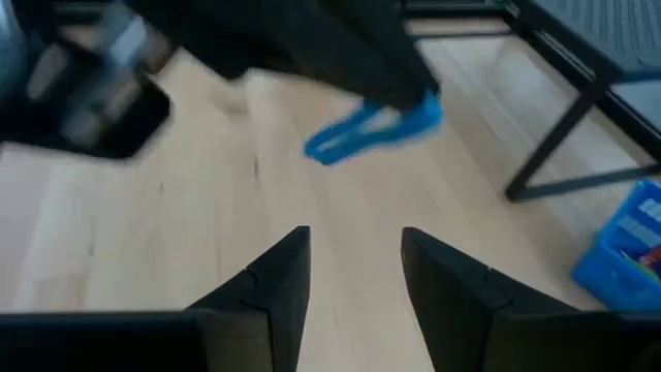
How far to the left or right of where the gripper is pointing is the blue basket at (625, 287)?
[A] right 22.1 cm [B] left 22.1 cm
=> A
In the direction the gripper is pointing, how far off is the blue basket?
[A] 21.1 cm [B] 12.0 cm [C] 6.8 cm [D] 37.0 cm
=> B
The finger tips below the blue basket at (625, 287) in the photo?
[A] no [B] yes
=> A
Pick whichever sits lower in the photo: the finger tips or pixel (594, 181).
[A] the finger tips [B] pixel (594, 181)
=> A
